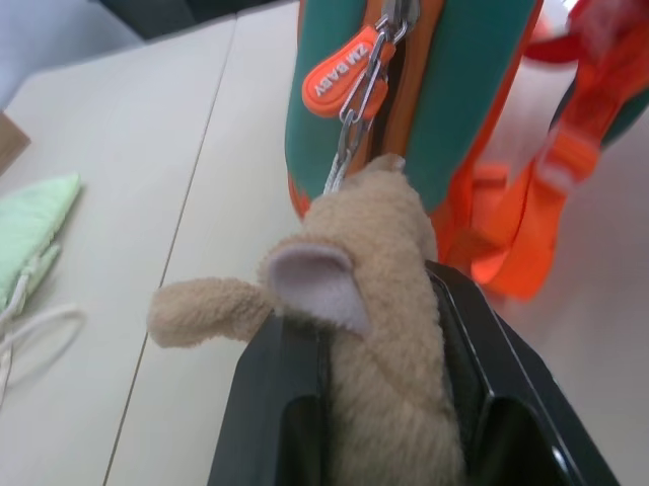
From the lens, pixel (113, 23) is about 916 mm away.
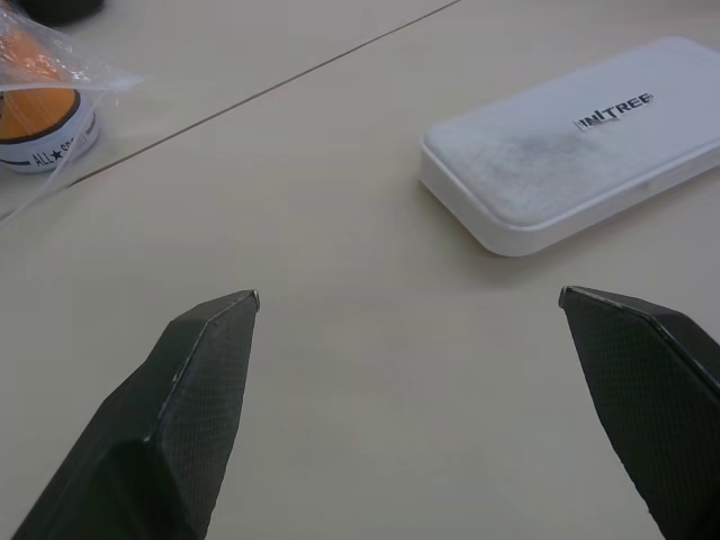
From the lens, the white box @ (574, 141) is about 212 mm away.
